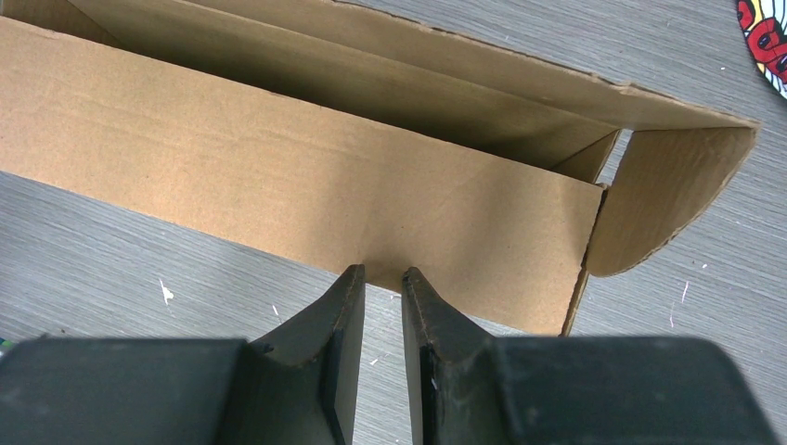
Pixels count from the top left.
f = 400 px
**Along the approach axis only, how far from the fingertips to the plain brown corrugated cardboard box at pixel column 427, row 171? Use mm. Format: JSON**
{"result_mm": 28}

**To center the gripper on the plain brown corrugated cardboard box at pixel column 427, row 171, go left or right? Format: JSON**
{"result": "right"}

